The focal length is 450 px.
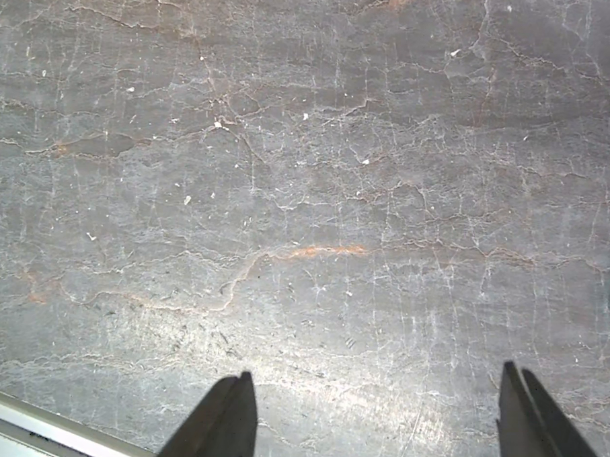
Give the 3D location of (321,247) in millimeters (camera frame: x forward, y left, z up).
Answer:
(320, -13, -11)

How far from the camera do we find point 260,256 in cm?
33.1

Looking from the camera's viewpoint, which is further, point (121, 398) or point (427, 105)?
point (121, 398)

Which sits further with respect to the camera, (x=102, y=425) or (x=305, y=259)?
(x=102, y=425)

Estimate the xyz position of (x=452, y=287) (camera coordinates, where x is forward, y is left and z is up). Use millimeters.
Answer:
(302, -101, -36)

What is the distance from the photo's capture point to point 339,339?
1.051 ft

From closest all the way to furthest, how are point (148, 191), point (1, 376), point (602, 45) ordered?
point (602, 45), point (148, 191), point (1, 376)

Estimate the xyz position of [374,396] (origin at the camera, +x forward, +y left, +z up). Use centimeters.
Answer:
(31.7, -4.9, -10.2)

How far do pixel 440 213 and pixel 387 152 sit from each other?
54mm

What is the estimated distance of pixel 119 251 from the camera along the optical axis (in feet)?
1.161

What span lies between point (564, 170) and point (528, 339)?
107 millimetres

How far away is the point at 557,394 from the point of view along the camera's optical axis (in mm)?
290

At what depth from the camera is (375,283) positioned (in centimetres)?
31.3

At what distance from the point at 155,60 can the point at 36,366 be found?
0.222 m

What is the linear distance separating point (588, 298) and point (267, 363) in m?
0.219

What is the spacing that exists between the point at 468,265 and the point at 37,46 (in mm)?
355

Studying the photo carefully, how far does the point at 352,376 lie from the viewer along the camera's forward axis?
32.0 cm

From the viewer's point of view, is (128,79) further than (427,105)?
Yes

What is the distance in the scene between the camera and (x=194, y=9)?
335 millimetres

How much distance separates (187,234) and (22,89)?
0.168 meters

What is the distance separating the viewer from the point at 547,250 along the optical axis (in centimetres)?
28.6

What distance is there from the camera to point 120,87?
0.350 m

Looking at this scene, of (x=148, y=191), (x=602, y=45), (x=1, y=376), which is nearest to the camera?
(x=602, y=45)
